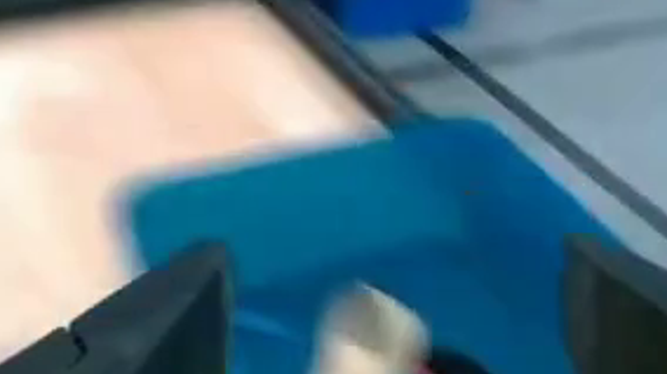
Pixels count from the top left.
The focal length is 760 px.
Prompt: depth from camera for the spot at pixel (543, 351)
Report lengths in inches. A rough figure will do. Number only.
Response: 14

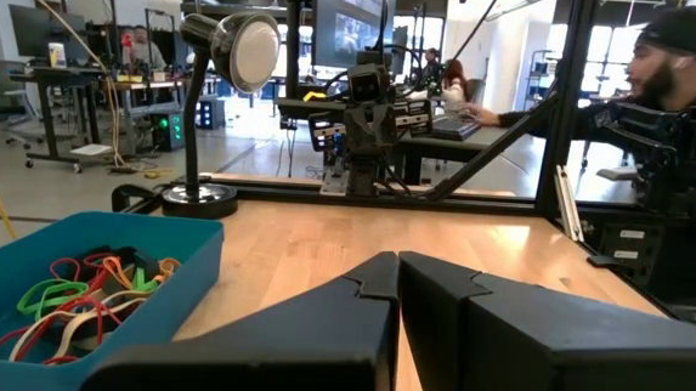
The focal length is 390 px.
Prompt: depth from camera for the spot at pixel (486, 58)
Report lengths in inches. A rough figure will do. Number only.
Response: 168

